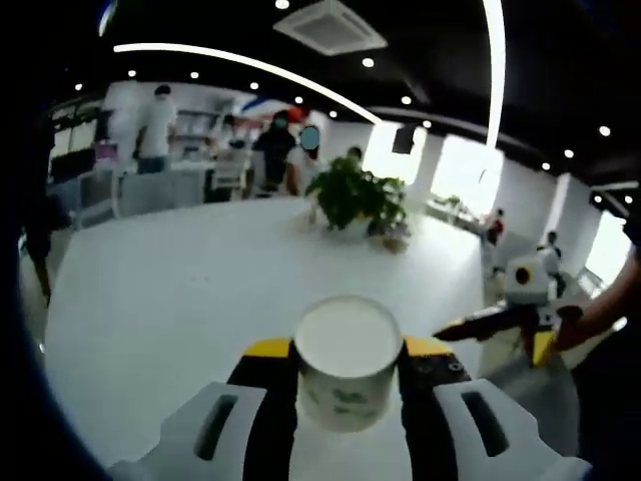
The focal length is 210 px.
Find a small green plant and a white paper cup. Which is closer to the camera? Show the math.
Small green plant: at (348, 192), depth ≈ 70.3 cm
White paper cup: at (348, 340), depth ≈ 9.2 cm
Depths: 9.2 < 70.3
Answer: white paper cup
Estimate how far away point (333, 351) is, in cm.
8.8
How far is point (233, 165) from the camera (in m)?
2.44
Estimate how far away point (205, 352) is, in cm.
25.6
